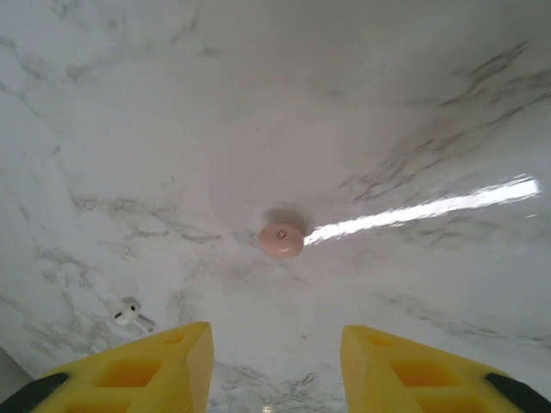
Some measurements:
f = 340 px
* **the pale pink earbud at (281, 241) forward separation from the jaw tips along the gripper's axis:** 6.5 cm
